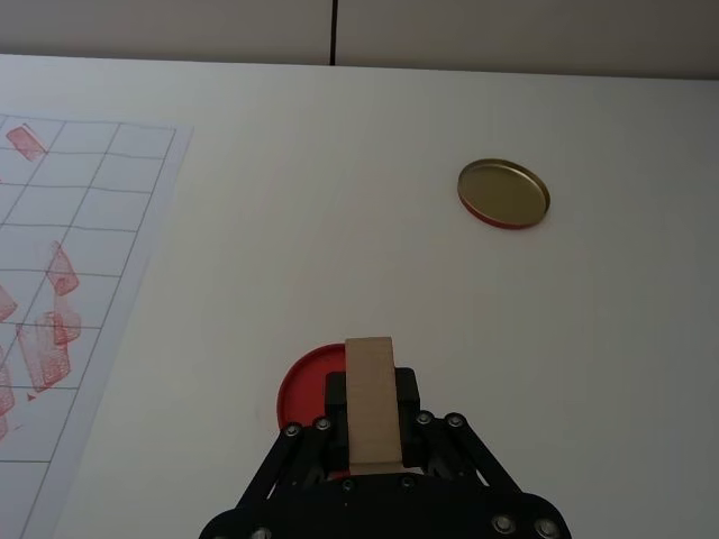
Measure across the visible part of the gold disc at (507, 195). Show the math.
True size ≈ 6.9 cm
Endpoints: (458, 176), (547, 211)
Size in pixels = √((547 − 458)² + (211 − 176)²) = 96 px
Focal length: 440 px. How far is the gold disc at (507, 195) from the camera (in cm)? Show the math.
Distance = focal length × true size ÷ size in pixels = 440 × 6.9 ÷ 96 = 31.6 cm
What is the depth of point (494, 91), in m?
0.39
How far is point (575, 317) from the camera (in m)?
0.29
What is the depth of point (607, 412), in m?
0.26
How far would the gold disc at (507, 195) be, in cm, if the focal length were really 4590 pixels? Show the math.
Distance = focal length × true size ÷ size in pixels = 4590 × 6.9 ÷ 96 = 329.9 cm
